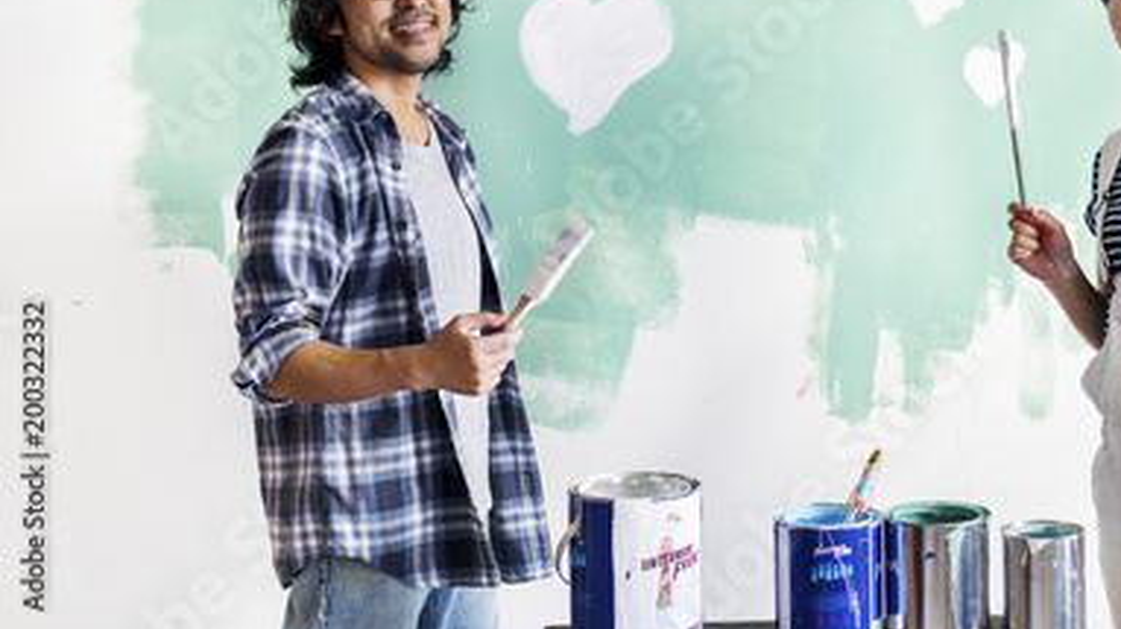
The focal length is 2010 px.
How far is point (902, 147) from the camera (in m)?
3.35
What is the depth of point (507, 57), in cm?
328.2
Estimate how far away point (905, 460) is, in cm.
334.5
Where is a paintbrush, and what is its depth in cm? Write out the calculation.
Pixel: (1011, 112)
Edges: (1002, 30), (1022, 203)
Size in the image = √((1022 − 1002)² + (203 − 30)²) = 174 px
Physical size ≈ 25.1 cm
Depth = focal length × physical size ÷ size in the image = 2010 × 25.1 ÷ 174 = 289.9 cm
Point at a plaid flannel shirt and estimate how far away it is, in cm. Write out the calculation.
Pixel: (370, 302)
Edges: (305, 98), (428, 583)
Size in the image = √((428 − 305)² + (583 − 98)²) = 500 px
Physical size ≈ 66.8 cm
Depth = focal length × physical size ÷ size in the image = 2010 × 66.8 ÷ 500 = 268.5 cm
